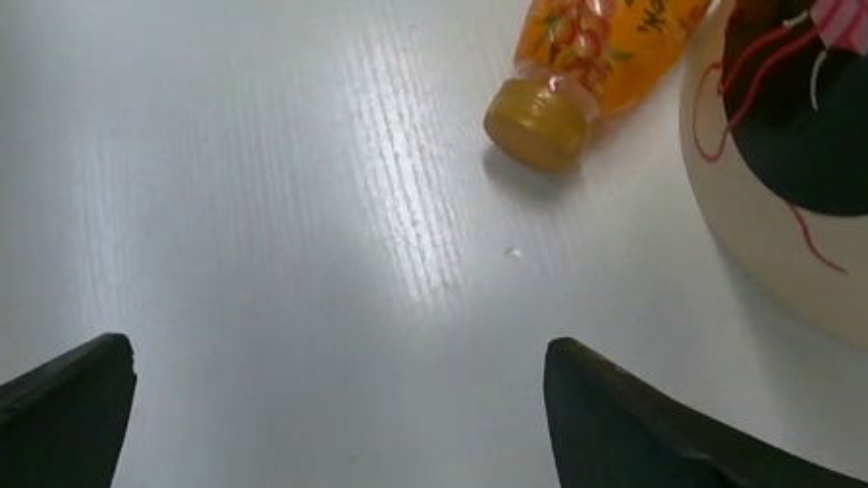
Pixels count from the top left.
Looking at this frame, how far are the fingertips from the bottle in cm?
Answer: 19.8 cm
